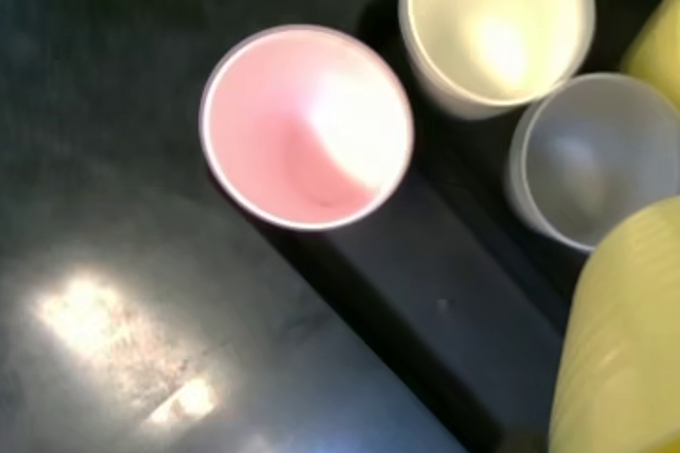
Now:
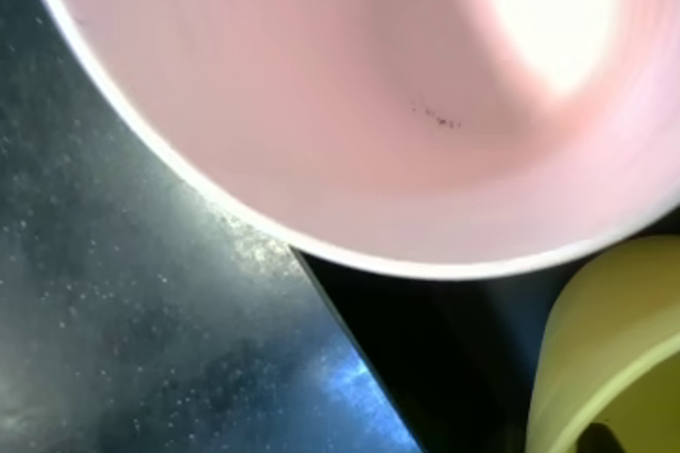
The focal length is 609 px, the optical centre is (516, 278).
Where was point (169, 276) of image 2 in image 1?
[181, 312]
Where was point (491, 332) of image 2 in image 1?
[354, 305]
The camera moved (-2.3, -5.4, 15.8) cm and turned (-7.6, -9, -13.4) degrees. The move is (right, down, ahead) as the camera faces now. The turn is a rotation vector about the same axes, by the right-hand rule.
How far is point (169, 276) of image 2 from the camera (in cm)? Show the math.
In image 1: (181, 312)
Lens distortion: small
With the camera's turn undone = (181, 312) rotated by (7.6, 9, 13.4) degrees = (304, 169)
Shift in x = 304 - 169 = 135 px
Pixels from centre = 304 - 516 = -212 px
Depth = (focal length * move right - pixels from centre * move ahead) / shift = (609 * (-2.3) - (-212) * 15.8) / 135 = (-1400.7 - (-3349.6)) / 135 = 1948.9 / 135 = 14.4 cm
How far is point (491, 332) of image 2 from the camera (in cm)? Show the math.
In image 1: (354, 305)
Lens distortion: small
With the camera's turn undone = (354, 305) rotated by (7.6, 9, 13.4) degrees = (459, 198)
Shift in y = 198 - 332 = -134 px
Pixels from centre = 198 - 278 = -80 px
Depth = (focal length * move down - pixels from centre * move ahead) / shift = (609 * (-5.4) - (-80) * 15.8) / (-134) = (-3288.6 - (-1264)) / (-134) = -2024.6 / (-134) = 15.1 cm
